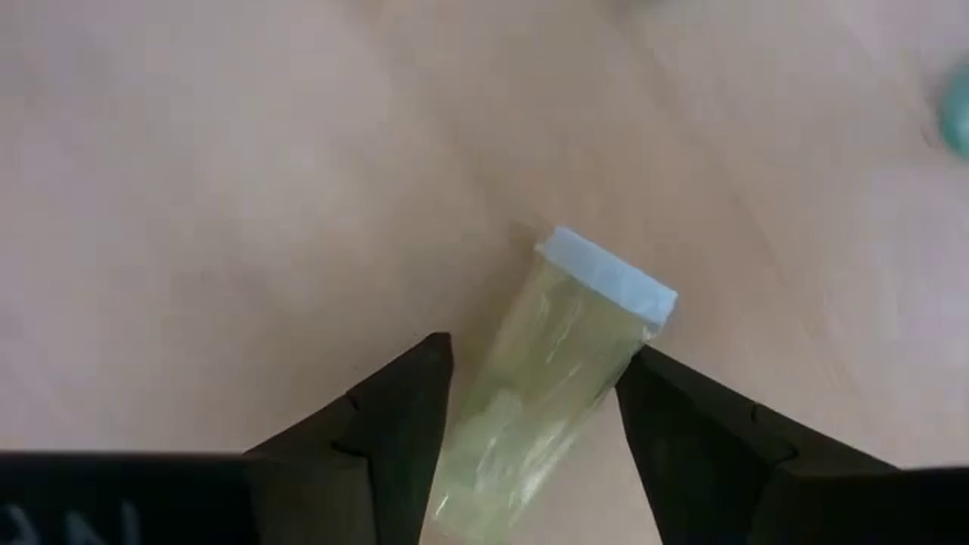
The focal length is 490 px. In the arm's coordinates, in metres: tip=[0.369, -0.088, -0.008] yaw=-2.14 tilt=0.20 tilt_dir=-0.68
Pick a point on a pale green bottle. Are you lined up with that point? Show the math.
Pale green bottle: at (568, 364)
Where the gripper would land: (534, 362)
Gap right in the picture ≈ 0.006 m
Gap up in the picture ≈ 0.003 m
Picture right, in the arm's axes = (cos(yaw), sin(yaw)) = (cos(-2.14), sin(-2.14)) = (-0.539, -0.842)
Picture up, in the arm's axes = (-sin(yaw), cos(yaw)) = (0.842, -0.539)
Move = gap right × picture right + gap up × picture up = 0.006 × (-0.539, -0.842) + 0.003 × (0.842, -0.539) = (-0.001, -0.007) m
Goal = tip + move = (0.369, -0.088) + (-0.001, -0.007) = (0.368, -0.095) m
Length of the move = √((-0.001)² + (-0.007)²) = 0.007 m
Lined up (within 0.02 m)? 0.007 < 0.02, so yes
